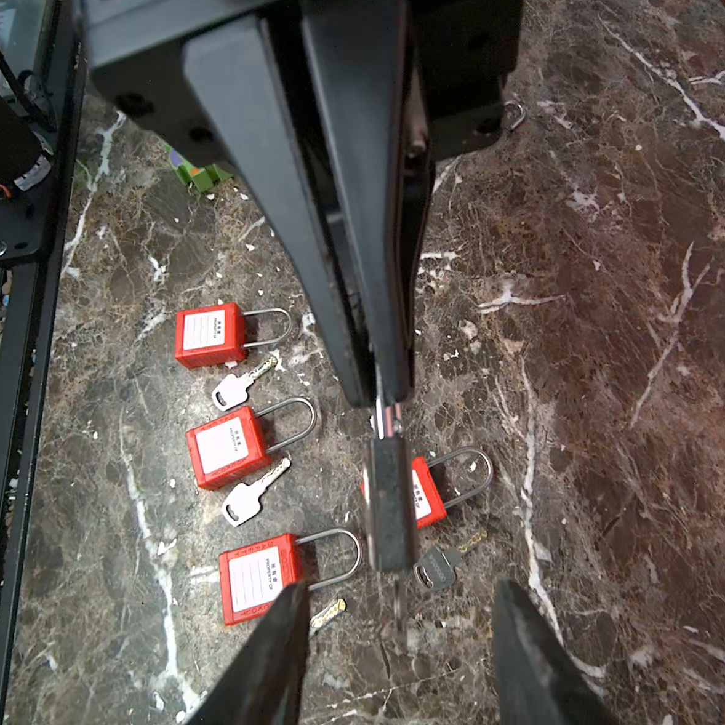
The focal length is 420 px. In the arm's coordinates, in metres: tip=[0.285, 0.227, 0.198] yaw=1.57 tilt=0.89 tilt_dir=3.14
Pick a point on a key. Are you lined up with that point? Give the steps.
Key: at (437, 569)
Spot straight below the gripper: (393, 580)
Gap right in the image ≈ 0.028 m
Gap up in the image ≈ 0.005 m
Image right, in the arm's axes = (cos(yaw), sin(yaw)) = (cos(1.57), sin(1.57)) = (0.001, 1.000)
Image up, in the arm's axes = (-sin(yaw), cos(yaw)) = (-1.000, 0.001)
Move = gap right · image right + gap up · image up = 0.028 · (0.001, 1.000) + 0.005 · (-1.000, 0.001) = (-0.005, 0.028) m
Goal = tip + move = (0.285, 0.227) + (-0.005, 0.028) = (0.280, 0.255) m
Distance to move = √((-0.005)² + 0.028²) = 0.028 m
Lined up (within 0.02 m)? 0.028 ≥ 0.02, so no
